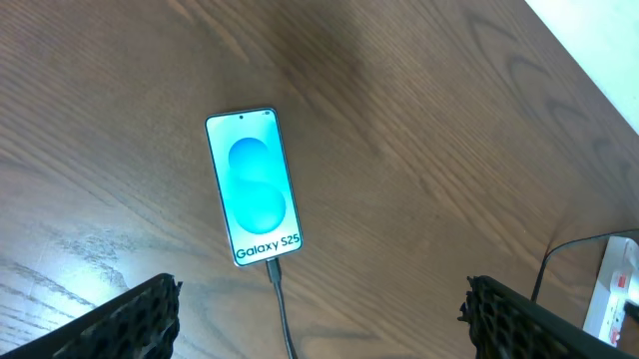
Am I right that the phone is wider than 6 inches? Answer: Nope
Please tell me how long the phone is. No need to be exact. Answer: 6 inches end to end.
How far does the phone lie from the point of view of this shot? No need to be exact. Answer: 12 inches.
